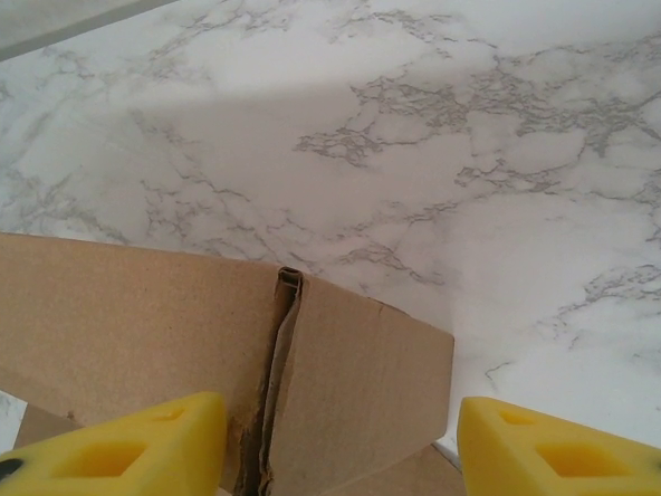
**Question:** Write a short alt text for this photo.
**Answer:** Yellow gripper fingers above a piece of brown cardboard on a white marble-patterned surface.

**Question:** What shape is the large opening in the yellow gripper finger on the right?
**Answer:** Roughly four-sided

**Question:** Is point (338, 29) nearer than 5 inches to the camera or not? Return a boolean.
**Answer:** False

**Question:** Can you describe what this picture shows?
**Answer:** A folded brown cardboard piece with a rough-edged gap at its corner sits on a white surface with grey marble veining, with two yellow gripper fingers at the bottom of the view.

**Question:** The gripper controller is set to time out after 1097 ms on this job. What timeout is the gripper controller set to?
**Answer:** The gripper controller's timeout is set to 1097 ms.

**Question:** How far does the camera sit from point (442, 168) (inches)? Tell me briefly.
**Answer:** The depth is 10.0 inches.

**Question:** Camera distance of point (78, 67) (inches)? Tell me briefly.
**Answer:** I'd estimate 18.6 inches.

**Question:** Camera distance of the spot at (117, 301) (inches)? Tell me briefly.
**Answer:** 4.7 inches, roughly.

